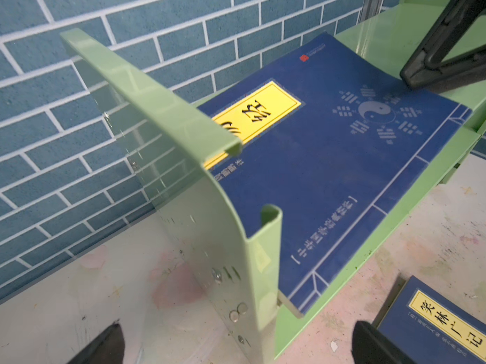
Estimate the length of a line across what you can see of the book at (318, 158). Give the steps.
Actual size ≈ 12.9 cm
Edge pixels: (231, 86), (386, 214)
Apparent size = √((386 - 231)² + (214 - 86)²) = 201 px
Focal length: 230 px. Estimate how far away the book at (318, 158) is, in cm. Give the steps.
Distance = focal length × actual size / apparent size = 230 × 12.9 / 201 = 14.8 cm
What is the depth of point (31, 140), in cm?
35.1
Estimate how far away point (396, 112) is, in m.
0.15
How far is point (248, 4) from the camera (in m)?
0.43
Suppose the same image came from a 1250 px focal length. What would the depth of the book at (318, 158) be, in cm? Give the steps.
Distance = focal length × actual size / apparent size = 1250 × 12.9 / 201 = 80.2 cm
